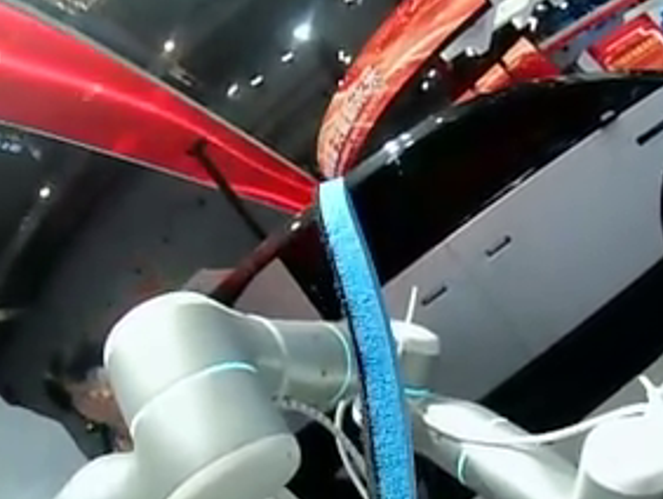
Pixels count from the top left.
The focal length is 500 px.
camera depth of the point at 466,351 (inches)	98.6
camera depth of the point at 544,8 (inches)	267.8
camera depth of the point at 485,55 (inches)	262.7
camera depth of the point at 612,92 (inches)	94.2
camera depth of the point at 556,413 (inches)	94.6
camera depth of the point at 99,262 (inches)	251.4
